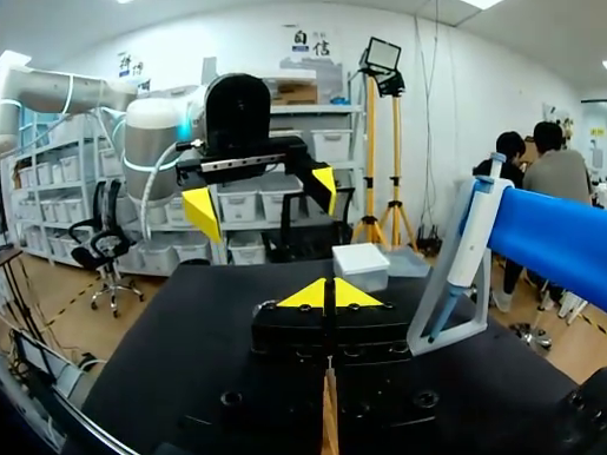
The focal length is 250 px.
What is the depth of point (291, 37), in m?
2.065
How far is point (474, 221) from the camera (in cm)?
21.7
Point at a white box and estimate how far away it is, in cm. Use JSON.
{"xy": [330, 142], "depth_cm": 177.1}
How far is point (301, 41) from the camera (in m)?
2.088
